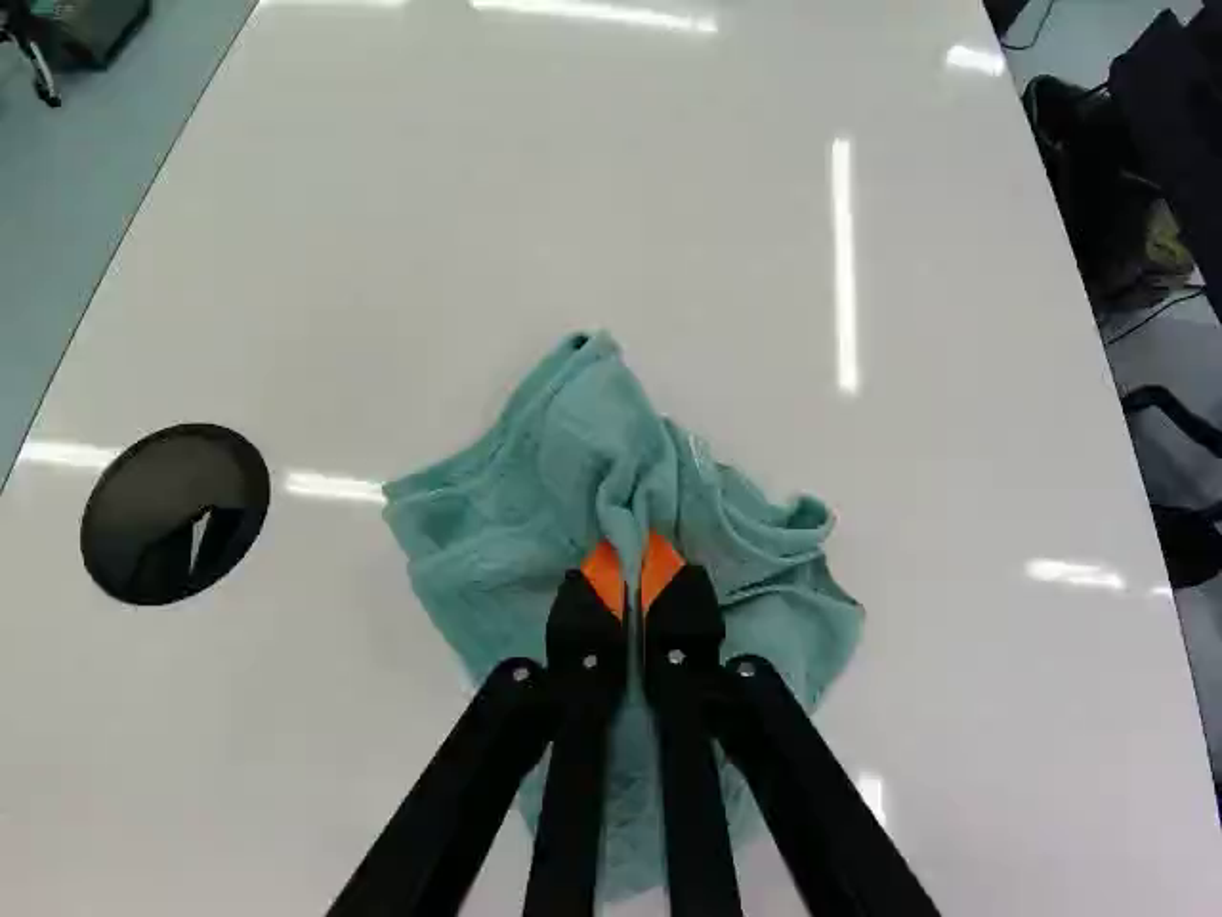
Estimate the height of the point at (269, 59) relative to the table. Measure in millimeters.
0
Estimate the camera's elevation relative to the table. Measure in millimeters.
222
